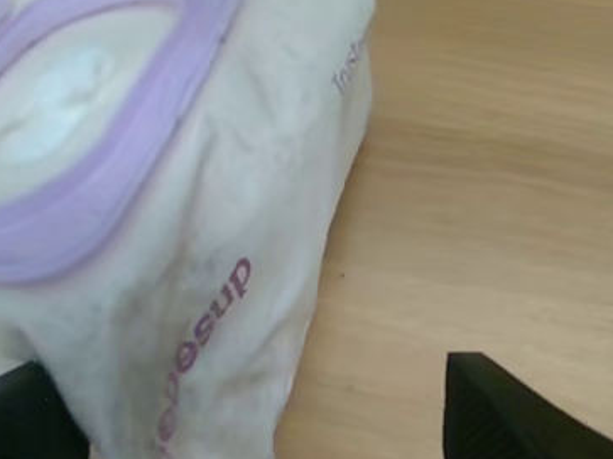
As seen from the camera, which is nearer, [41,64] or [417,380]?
[41,64]

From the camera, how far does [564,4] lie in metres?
0.280

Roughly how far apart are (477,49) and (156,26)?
6.00 inches

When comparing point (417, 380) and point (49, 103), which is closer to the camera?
point (49, 103)

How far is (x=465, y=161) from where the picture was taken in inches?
9.36

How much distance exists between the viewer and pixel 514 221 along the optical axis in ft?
0.735

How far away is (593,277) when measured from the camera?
0.696ft

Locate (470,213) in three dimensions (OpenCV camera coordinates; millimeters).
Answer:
(57, -5, 226)

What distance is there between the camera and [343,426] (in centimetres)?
18.8

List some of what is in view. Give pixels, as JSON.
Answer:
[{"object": "pack", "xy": [198, 314]}]

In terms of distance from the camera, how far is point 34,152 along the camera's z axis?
5.47 inches

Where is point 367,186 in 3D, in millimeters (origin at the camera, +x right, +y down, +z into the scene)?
(21, -15, 233)

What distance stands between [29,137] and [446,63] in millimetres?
173

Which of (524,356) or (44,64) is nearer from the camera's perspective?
(44,64)

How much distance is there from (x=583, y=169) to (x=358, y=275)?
0.093 metres

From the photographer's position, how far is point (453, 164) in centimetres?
23.7

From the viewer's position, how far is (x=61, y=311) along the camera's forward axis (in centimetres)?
10.5

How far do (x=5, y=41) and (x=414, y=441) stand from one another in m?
0.152
